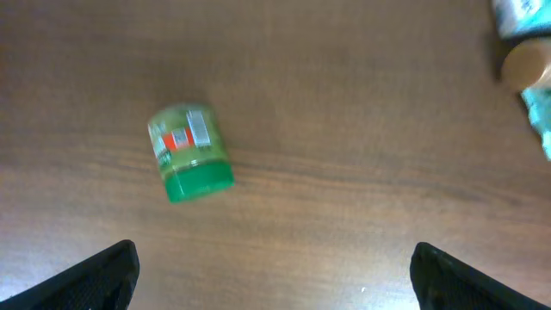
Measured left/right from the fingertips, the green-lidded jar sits 0.080 metres left.
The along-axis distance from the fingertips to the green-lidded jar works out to 0.164 metres.
